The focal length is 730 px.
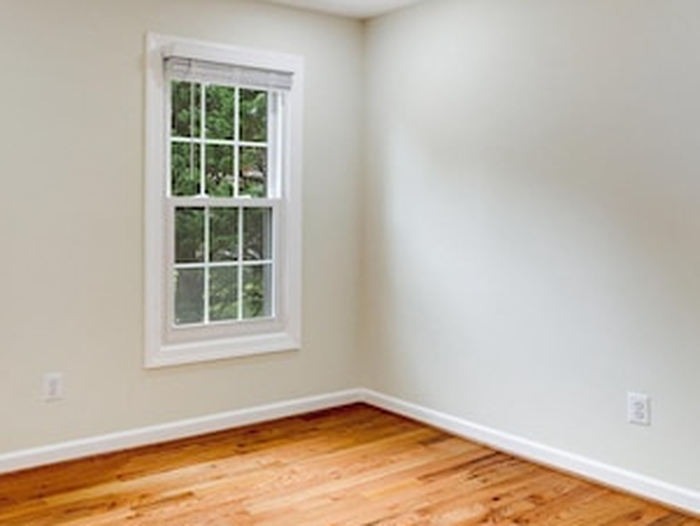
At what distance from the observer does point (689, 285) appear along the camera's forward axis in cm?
315

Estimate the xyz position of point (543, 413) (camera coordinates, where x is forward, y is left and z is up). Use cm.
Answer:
(372, -91, -71)

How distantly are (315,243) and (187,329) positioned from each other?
0.96m

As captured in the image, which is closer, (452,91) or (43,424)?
(43,424)

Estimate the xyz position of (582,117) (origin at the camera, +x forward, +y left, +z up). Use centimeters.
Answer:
(345, -104, 67)

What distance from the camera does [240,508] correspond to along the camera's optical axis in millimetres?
3013

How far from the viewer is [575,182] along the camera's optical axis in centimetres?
350

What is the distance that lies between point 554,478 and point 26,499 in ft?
7.68

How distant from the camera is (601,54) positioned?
337 cm

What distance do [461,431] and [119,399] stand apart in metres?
1.82

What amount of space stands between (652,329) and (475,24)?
1.74 meters

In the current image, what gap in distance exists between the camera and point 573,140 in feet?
11.5

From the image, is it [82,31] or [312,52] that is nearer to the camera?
[82,31]

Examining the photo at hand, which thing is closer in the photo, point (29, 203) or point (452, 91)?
point (29, 203)

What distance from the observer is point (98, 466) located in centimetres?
337

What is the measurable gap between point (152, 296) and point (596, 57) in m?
2.39

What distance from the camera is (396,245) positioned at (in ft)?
14.4

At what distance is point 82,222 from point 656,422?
2.70 m

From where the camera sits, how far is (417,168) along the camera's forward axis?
4.23m

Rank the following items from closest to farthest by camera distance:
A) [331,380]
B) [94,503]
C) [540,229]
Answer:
[94,503] → [540,229] → [331,380]

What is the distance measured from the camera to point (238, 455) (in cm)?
363

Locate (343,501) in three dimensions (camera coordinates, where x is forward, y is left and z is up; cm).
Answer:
(314, 4, -99)

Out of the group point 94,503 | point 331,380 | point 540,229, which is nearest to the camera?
point 94,503
